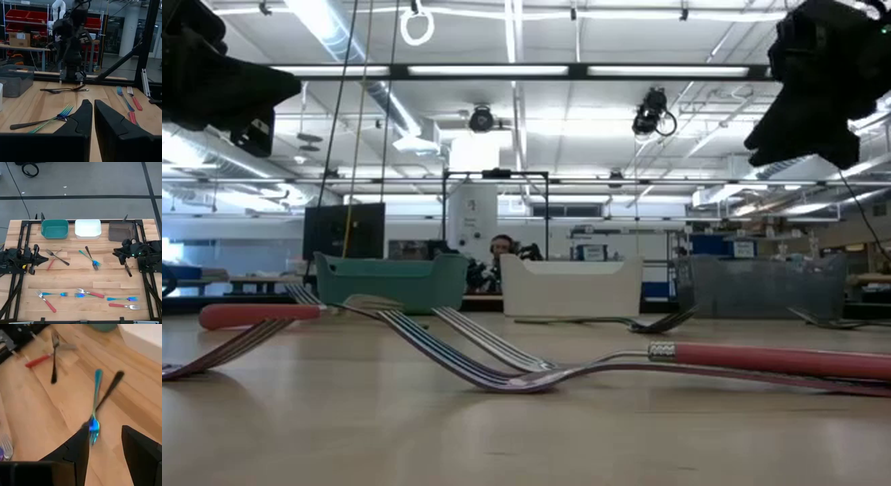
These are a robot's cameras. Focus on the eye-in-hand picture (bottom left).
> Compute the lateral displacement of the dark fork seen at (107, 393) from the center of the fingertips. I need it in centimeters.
2.1 to the right
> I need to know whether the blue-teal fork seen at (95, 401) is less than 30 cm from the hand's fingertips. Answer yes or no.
Yes.
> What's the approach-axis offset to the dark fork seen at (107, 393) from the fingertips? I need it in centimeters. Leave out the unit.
21.6
